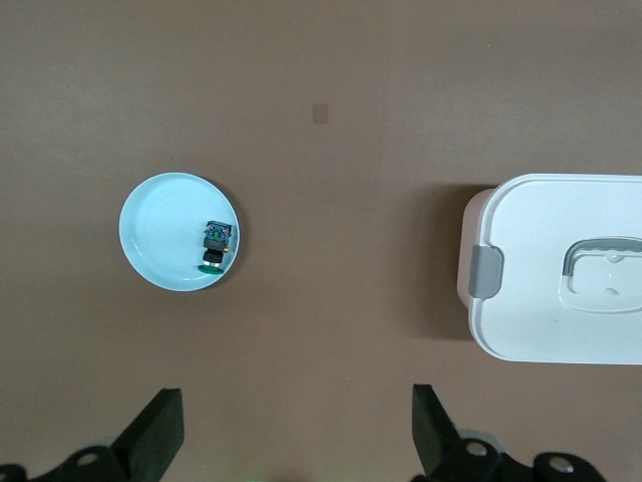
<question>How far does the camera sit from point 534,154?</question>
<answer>Its depth is about 59.3 cm.</answer>
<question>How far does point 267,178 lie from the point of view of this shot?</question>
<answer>I'd say 59.6 cm.</answer>
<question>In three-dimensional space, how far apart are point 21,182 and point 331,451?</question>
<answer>Close to 67.1 cm.</answer>
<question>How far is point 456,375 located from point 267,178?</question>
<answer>Just about 45.5 cm.</answer>
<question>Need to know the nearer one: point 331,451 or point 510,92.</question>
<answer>That's point 510,92.</answer>
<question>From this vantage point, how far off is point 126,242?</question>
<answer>It's roughly 59.5 cm from the lens.</answer>
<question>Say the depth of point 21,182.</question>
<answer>Maybe 59.3 cm.</answer>
